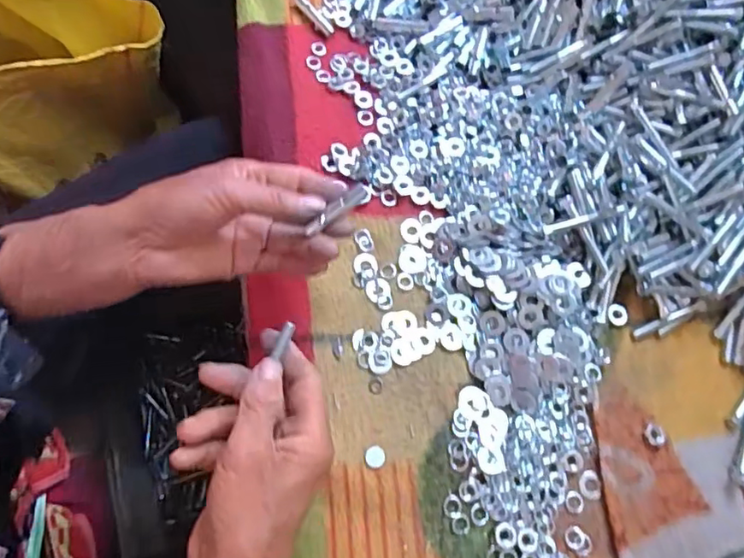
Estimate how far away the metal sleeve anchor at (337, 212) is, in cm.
34.4
